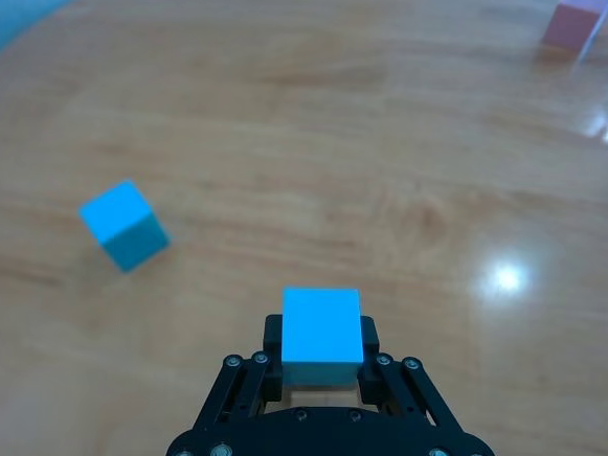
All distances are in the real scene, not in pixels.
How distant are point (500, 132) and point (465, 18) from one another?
145 millimetres

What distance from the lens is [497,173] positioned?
251 millimetres

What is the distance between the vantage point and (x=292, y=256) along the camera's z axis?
223 millimetres

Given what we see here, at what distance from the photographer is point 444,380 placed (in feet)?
0.597

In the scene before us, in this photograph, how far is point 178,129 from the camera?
292 millimetres

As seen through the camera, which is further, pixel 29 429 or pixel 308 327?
pixel 29 429

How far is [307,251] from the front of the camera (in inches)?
8.86

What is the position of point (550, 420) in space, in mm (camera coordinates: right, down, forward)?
(101, 79, 170)

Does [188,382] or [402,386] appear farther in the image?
[188,382]

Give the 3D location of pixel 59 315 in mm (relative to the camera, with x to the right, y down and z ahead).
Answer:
(-128, 46, 210)

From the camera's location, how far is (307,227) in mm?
234

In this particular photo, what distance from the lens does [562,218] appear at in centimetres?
22.9

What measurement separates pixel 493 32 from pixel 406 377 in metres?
0.315

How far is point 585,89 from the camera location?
291 millimetres

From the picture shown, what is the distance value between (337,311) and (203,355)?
79 mm

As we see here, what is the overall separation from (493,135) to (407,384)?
0.195 m

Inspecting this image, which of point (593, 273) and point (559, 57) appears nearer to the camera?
point (593, 273)

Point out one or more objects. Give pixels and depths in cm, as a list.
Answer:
- pink block (578, 18): 30.2 cm
- light blue block (321, 333): 14.6 cm
